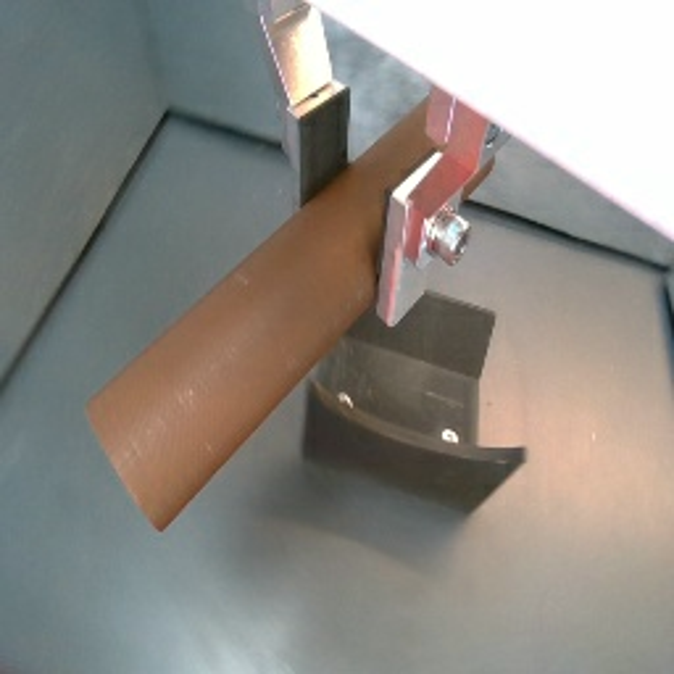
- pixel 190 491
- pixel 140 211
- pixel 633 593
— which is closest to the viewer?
pixel 190 491

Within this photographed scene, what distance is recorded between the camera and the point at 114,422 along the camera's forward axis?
0.341ft

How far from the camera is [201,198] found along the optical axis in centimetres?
37.5

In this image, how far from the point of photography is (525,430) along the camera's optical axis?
0.307 m

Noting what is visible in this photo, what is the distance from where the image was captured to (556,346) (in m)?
0.342

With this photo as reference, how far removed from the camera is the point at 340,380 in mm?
302

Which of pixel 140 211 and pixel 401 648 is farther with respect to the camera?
pixel 140 211

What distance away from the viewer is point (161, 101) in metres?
0.407

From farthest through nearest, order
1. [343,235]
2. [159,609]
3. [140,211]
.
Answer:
[140,211], [159,609], [343,235]

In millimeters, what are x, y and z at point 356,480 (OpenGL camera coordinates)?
(19, -71, -280)

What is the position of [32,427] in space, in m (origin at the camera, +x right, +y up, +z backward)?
(-0.199, -0.044, -0.274)

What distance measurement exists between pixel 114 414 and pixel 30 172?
28.4 centimetres

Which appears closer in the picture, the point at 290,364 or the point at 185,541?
the point at 290,364

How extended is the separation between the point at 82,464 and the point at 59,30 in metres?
0.266

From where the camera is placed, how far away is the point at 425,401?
301 millimetres

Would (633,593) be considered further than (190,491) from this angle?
Yes

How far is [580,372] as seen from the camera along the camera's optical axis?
0.333 meters

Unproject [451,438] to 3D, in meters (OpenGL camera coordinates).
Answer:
(0.085, -0.051, -0.286)

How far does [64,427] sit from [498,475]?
0.279m

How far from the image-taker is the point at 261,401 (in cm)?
12.3

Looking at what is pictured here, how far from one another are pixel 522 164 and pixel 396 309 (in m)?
0.317

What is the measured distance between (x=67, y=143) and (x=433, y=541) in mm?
359
